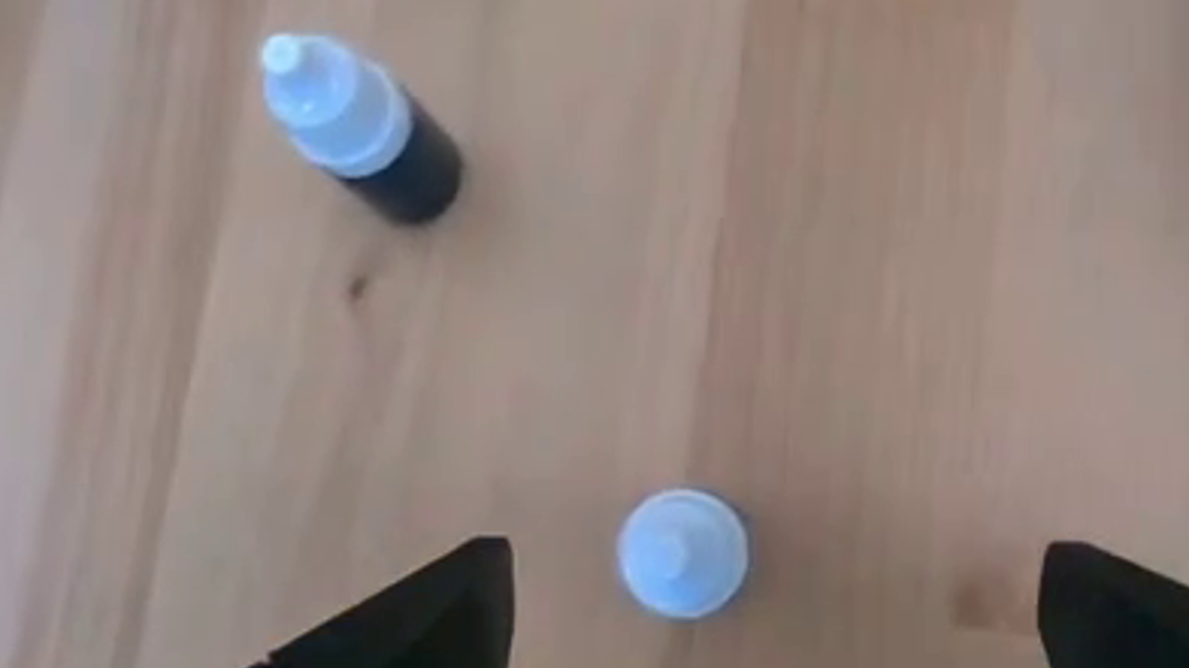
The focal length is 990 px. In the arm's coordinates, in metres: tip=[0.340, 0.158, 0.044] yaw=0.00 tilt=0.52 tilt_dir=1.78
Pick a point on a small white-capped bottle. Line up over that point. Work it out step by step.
Small white-capped bottle: pixel (682, 551)
Where the gripper would land: (798, 580)
Error right in the picture ≈ -0.014 m
Error up in the picture ≈ 0.004 m
Picture right, in the arm's axes = (cos(yaw), sin(yaw)) = (cos(0.00), sin(0.00)) = (1.000, 0.000)
Picture up, in the arm's axes = (-sin(yaw), cos(yaw)) = (0.000, 1.000)
Move = error right × picture right + error up × picture up = -0.014 × (1.000, 0.000) + 0.004 × (0.000, 1.000) = (-0.014, 0.004) m
Goal = tip + move = (0.340, 0.158) + (-0.014, 0.004) = (0.326, 0.162) m
Distance to move = √((-0.014)² + 0.004²) = 0.015 m
Lined up to begin with (within 0.02 m)? 0.015 < 0.02, so yes
